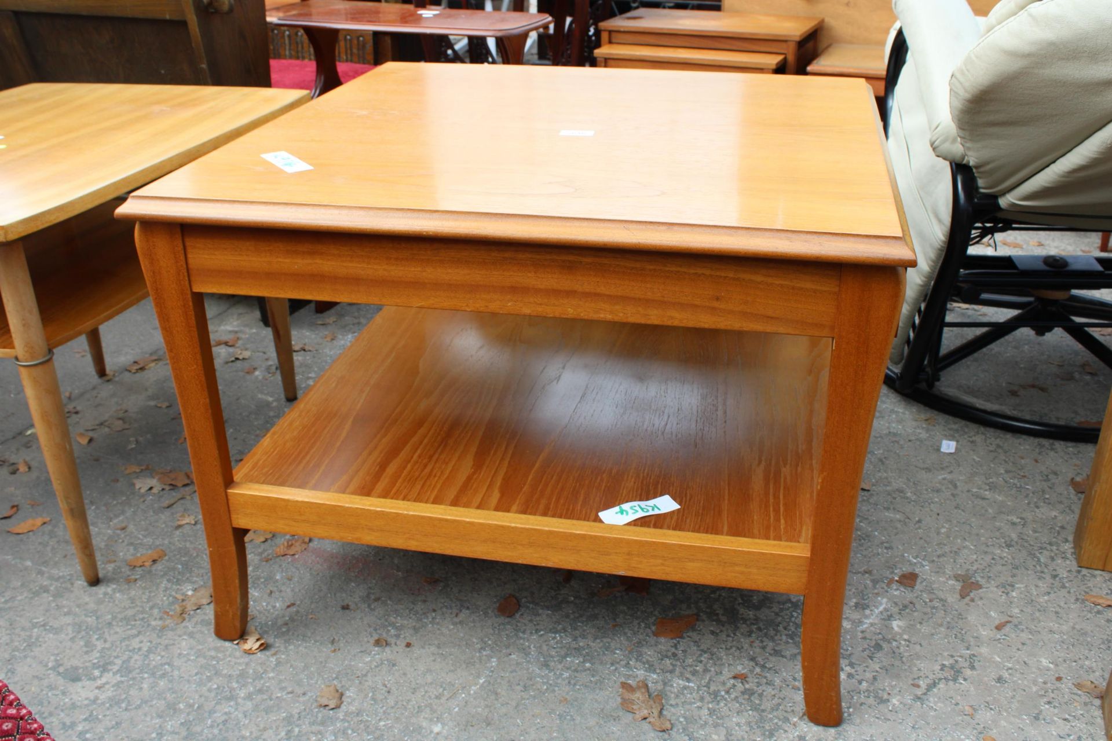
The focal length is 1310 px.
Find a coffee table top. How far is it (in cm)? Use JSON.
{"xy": [565, 162], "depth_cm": 118.8}
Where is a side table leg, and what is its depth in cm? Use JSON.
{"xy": [845, 469], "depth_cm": 107.3}
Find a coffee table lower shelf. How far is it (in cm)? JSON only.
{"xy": [553, 446], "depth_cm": 131.5}
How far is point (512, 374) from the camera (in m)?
1.468
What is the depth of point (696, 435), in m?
1.339
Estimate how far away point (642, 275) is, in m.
1.042
